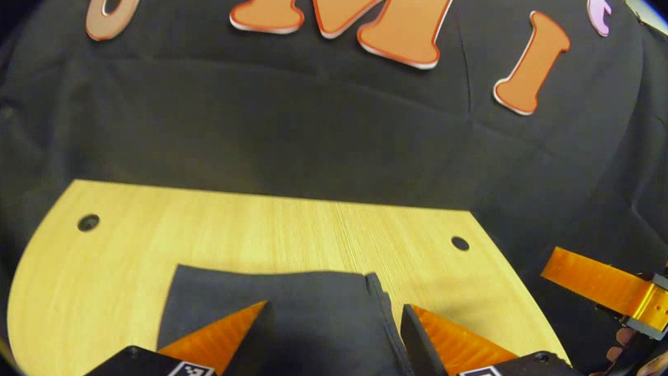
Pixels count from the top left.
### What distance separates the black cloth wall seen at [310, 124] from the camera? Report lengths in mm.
459mm

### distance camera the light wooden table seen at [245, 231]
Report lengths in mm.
478mm

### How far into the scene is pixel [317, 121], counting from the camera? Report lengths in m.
0.456m

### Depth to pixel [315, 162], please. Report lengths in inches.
20.6in

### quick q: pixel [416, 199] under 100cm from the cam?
yep

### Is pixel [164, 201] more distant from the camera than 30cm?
yep

